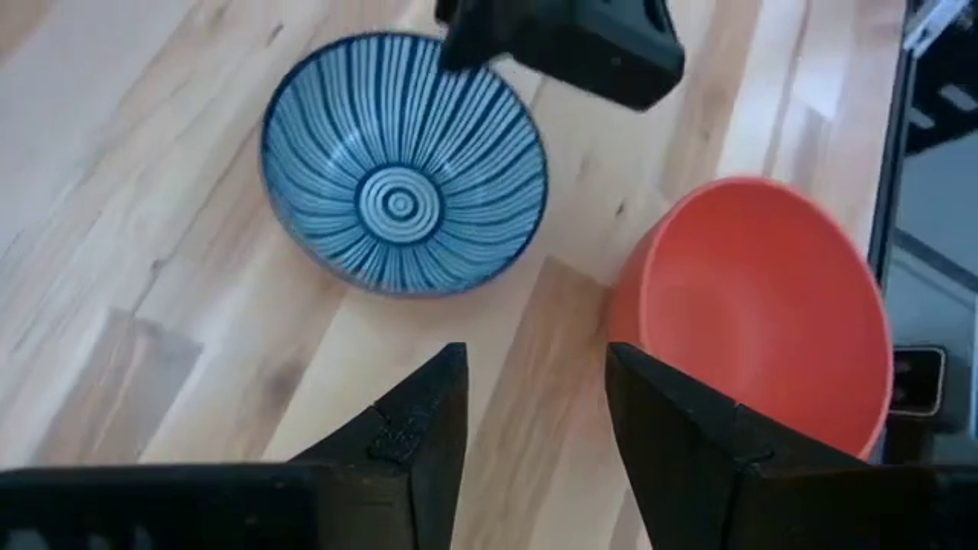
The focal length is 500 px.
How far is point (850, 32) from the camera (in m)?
0.427
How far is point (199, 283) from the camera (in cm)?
22.4
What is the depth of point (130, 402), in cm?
20.7
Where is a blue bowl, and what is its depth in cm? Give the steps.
Pixel: (405, 159)
Edges: (403, 34), (403, 294)
Span in pixels = 294 - 34 = 260 px
Actual span ≈ 11.7 cm
Distance = focal length * actual span / span in pixels = 500 * 11.7 / 260 = 22.5 cm
